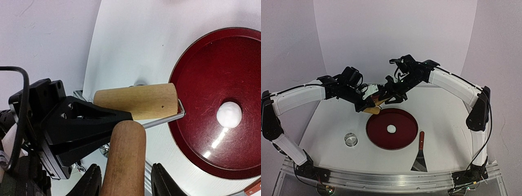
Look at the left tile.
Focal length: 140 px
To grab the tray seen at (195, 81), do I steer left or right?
right
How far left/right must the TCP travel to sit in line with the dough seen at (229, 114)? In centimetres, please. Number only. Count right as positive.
18.1
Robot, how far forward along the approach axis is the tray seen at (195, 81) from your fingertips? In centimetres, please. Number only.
19.9
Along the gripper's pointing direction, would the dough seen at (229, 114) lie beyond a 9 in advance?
No
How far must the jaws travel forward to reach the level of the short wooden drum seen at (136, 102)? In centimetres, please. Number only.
7.3
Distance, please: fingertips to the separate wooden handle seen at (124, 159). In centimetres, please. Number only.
1.6
